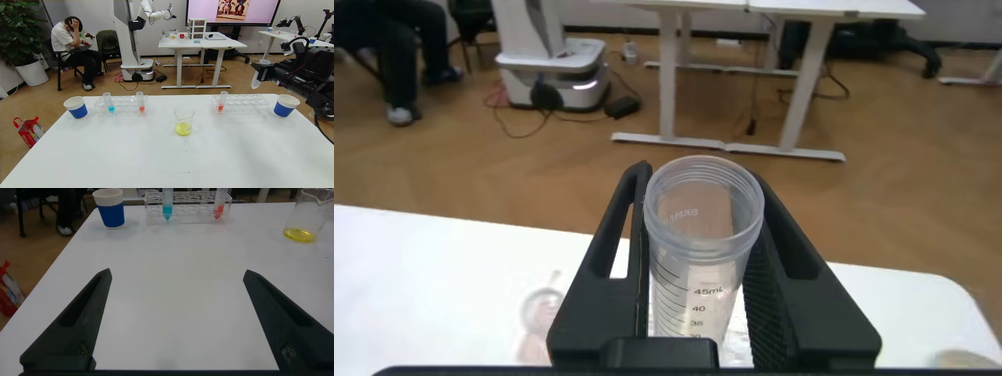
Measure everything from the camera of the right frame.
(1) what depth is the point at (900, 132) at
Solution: 1.88 m
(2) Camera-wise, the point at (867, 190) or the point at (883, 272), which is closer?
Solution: the point at (883, 272)
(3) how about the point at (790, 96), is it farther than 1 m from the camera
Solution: yes
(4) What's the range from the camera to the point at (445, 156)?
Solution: 1.72 m
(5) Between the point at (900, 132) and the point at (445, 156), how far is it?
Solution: 2.45 m
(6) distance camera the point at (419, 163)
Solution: 1.68 m
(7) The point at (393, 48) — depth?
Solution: 1.73 m
